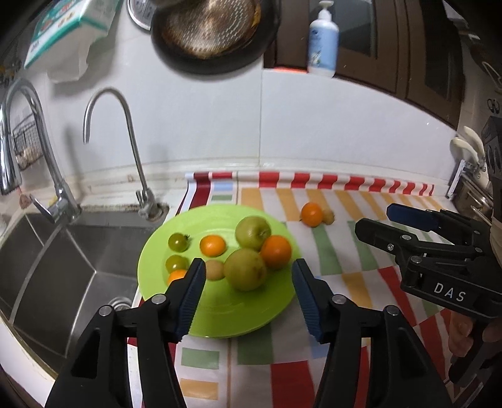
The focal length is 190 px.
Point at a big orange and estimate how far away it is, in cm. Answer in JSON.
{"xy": [276, 249], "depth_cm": 22.4}
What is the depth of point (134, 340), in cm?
16.1
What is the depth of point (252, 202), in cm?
37.5
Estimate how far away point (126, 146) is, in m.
0.362
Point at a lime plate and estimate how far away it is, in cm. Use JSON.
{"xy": [227, 312], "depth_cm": 19.5}
